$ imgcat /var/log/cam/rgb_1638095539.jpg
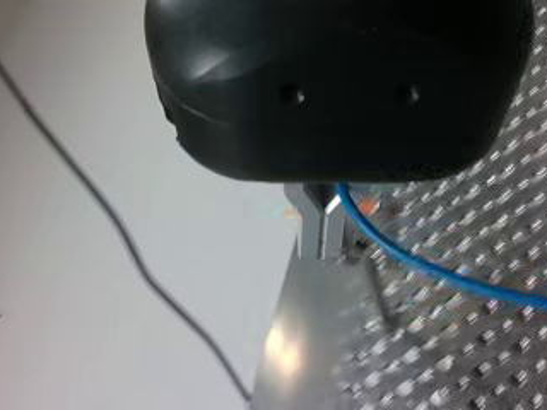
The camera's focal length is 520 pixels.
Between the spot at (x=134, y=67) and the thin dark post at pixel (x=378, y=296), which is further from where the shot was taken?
The spot at (x=134, y=67).
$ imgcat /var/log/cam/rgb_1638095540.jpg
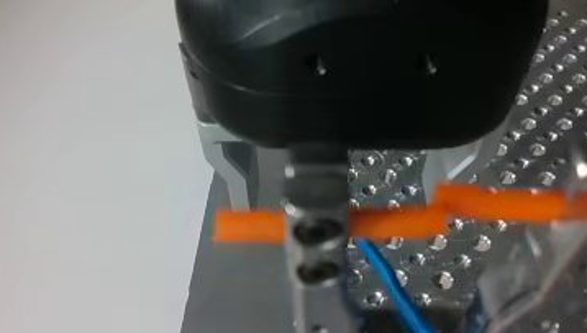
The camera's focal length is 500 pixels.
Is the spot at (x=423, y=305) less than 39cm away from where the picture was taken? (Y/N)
Y.
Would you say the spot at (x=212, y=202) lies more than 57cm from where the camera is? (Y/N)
N.
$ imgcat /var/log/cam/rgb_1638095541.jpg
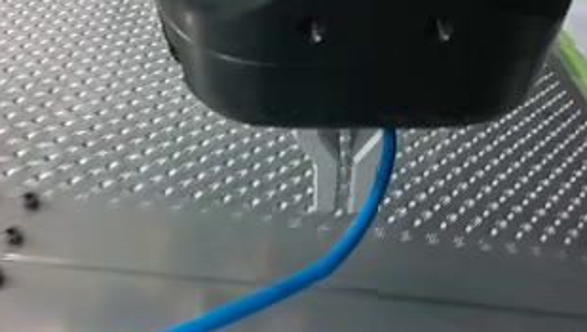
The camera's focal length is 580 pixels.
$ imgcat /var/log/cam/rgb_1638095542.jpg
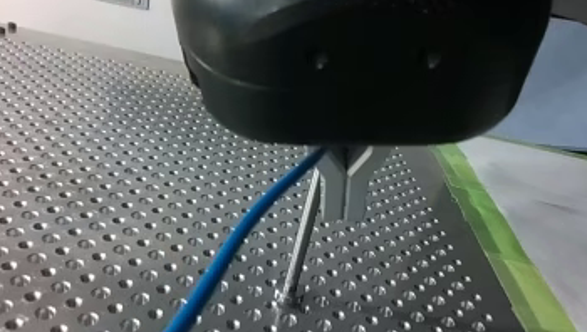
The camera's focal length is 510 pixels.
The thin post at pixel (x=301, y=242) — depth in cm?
27.7cm.
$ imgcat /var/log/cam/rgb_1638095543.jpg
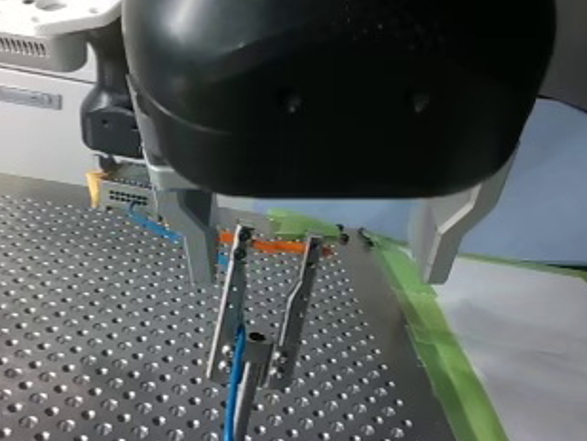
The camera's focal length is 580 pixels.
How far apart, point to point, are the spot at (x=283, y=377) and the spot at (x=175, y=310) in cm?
25.0cm.
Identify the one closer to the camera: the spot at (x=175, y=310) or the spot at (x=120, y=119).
The spot at (x=120, y=119).
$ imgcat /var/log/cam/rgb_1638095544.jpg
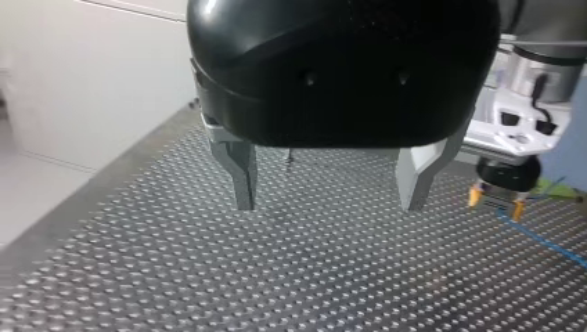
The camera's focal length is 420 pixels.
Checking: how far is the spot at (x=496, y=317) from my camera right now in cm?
50.9cm.
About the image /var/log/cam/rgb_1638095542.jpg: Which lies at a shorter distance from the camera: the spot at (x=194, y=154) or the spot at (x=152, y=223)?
The spot at (x=152, y=223).
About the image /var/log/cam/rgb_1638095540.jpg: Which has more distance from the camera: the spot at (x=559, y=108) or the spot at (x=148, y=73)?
The spot at (x=148, y=73).
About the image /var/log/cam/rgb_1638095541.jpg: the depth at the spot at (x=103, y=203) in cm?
37.2cm.
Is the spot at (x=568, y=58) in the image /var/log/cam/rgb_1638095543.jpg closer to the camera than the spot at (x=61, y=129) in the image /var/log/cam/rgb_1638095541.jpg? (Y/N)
N.
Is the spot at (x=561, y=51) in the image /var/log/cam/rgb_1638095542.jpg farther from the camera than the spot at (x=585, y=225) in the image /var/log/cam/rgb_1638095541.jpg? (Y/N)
Y.
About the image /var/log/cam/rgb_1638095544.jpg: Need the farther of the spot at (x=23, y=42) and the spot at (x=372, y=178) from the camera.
The spot at (x=23, y=42).
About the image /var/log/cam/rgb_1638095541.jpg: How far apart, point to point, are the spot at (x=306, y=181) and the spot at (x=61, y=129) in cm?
18.2cm.
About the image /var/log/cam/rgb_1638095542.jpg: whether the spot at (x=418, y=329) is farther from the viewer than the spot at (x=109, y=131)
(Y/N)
N.
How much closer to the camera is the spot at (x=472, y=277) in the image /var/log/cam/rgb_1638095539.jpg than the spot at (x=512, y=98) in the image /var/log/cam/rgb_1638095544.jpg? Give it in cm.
11.9cm.
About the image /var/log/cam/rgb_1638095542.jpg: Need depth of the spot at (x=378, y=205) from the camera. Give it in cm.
43.6cm.
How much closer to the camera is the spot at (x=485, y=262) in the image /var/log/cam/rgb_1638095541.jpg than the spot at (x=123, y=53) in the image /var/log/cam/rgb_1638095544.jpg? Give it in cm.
101.5cm.
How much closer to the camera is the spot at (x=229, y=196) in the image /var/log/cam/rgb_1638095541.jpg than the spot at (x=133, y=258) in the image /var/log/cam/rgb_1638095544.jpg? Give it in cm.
10.4cm.
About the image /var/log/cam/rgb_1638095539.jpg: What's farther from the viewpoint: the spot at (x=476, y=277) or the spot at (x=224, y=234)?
The spot at (x=224, y=234).
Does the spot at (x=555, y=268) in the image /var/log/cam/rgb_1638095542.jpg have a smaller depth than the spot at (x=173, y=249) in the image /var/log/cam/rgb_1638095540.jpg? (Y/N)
N.
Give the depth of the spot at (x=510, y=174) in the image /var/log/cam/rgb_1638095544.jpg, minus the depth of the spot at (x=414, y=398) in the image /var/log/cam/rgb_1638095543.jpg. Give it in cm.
10.8cm.
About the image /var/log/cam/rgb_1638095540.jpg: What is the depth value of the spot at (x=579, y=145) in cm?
26.5cm.
